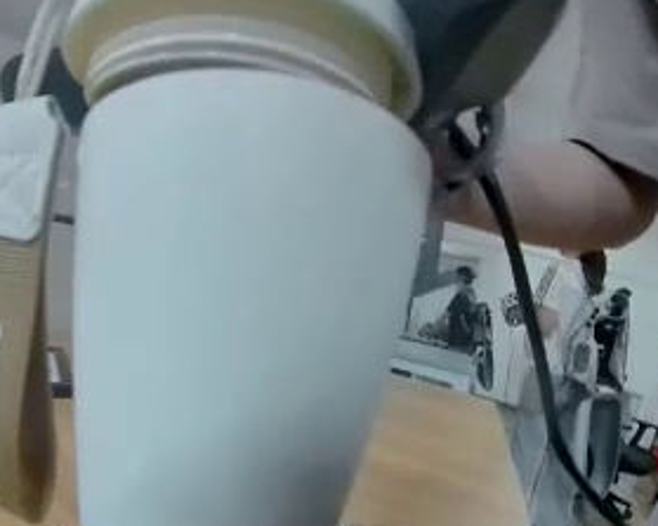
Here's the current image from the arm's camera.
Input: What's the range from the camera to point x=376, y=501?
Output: 25.0 centimeters
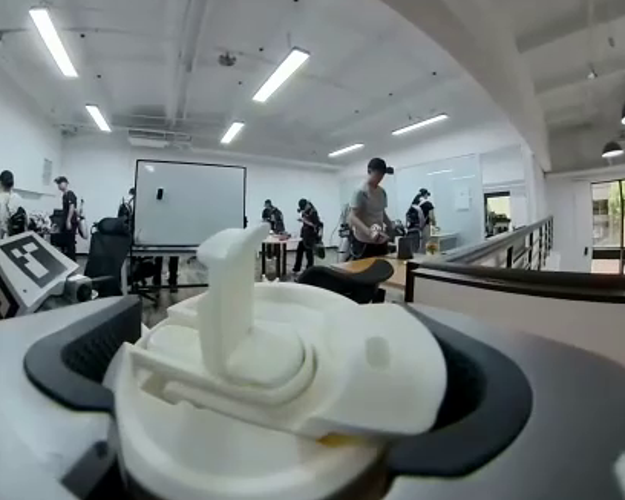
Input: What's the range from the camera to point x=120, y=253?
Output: 160.8 centimeters
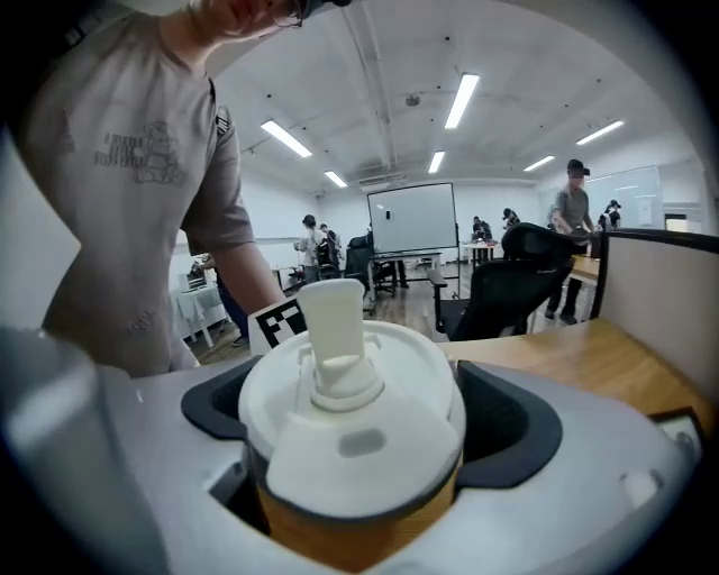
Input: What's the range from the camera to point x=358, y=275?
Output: 202.5 centimeters
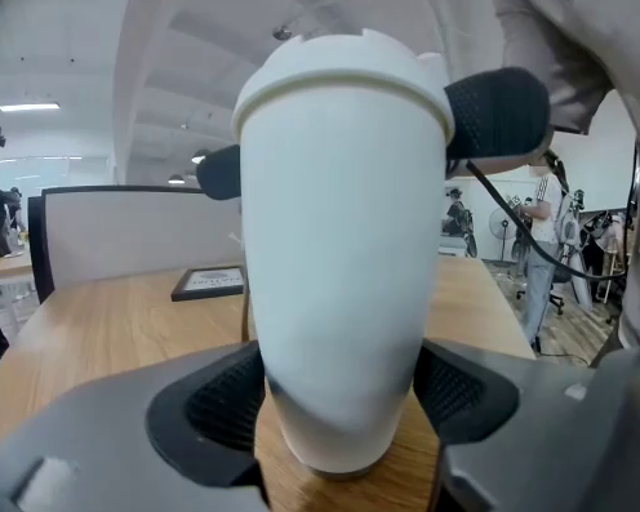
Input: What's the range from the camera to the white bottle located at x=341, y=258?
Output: 4.6 centimeters
